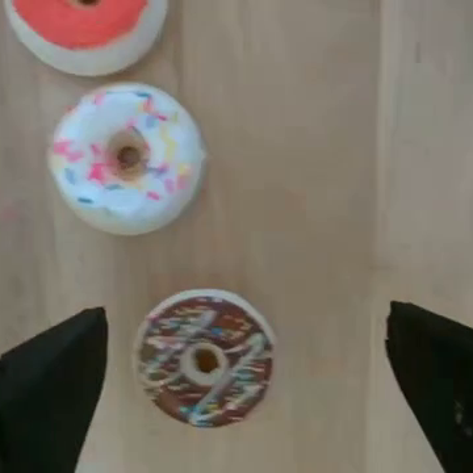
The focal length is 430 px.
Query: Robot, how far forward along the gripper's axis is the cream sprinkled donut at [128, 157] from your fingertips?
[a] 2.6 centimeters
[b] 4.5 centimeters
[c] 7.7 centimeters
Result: [b]
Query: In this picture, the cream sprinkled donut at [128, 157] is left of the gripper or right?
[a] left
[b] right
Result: [a]
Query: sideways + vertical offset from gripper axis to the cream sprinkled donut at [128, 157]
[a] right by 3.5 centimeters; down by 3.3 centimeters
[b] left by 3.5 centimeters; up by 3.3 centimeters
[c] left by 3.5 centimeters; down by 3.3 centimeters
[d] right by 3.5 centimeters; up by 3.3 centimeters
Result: [b]
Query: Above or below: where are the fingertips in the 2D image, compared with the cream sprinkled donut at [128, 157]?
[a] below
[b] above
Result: [a]
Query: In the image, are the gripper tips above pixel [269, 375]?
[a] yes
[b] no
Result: [a]
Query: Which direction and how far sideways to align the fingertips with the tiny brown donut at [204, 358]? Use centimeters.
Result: Left by 1.0 centimeters.
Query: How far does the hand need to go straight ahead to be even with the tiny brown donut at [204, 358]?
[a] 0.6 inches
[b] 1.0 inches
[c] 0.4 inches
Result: [b]
